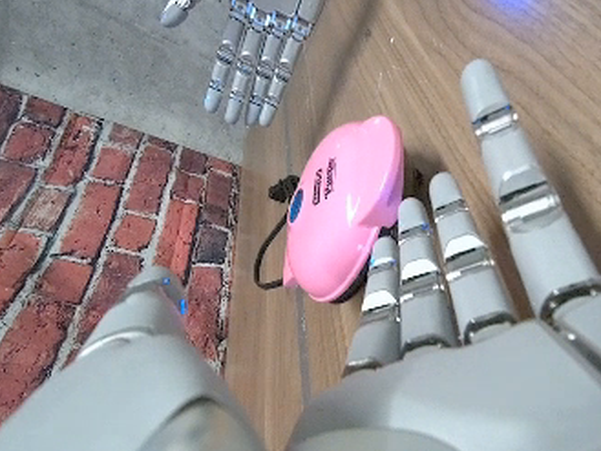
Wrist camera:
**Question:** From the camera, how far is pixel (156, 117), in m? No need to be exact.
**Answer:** 1.07 metres or so.

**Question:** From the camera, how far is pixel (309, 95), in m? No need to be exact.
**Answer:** 0.65 metres or so.

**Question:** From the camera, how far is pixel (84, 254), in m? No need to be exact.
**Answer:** 0.74 metres or so.

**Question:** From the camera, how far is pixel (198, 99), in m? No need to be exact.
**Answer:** 1.06 metres or so.

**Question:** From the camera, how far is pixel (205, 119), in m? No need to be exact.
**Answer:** 1.09 metres or so.

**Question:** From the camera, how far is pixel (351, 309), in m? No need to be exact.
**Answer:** 0.34 metres or so.

